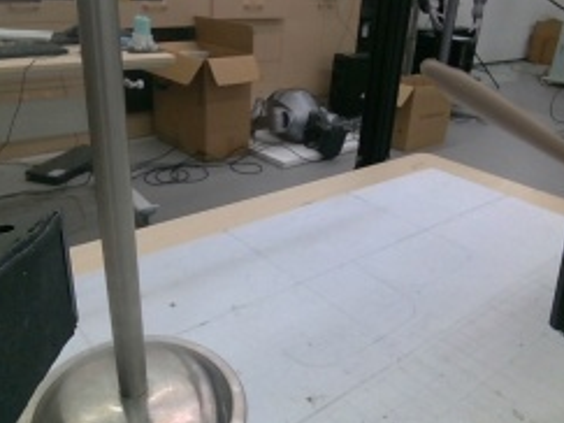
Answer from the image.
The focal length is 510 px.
1. What's the camera depth reading for the point at (284, 45), in m? Leave out the unit.
3.35
2. Seen from the camera, which is farther off, the point at (258, 345) or the point at (381, 177)?
point at (381, 177)
3. what depth is the point at (344, 152) at
Measure in m. Leave out the unit.
2.88
4. Does the gap between the lens and the point at (219, 8) exceed 5.9 metres? Write 1 for yes and 0 for no.
0
5. Say which is more distant from the camera: the point at (421, 138) or the point at (158, 270).
point at (421, 138)
